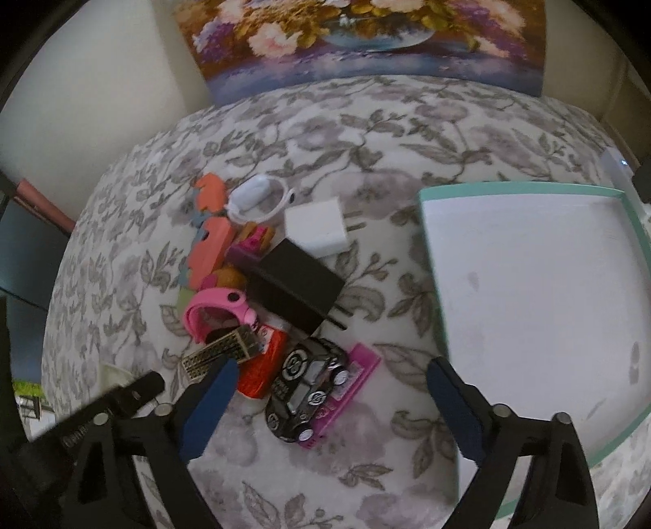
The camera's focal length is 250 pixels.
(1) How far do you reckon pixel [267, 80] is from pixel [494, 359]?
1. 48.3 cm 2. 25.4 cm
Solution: 1. 48.3 cm
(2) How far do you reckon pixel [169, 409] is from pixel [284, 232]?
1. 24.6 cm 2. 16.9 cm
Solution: 2. 16.9 cm
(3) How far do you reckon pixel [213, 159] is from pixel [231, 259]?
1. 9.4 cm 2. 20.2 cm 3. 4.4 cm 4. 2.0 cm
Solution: 2. 20.2 cm
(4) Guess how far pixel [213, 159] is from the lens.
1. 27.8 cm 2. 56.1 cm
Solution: 1. 27.8 cm
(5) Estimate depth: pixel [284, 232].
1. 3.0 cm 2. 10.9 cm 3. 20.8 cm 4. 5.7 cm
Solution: 3. 20.8 cm
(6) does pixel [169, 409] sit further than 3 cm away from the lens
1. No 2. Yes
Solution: 2. Yes
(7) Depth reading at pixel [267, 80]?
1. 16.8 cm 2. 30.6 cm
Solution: 2. 30.6 cm
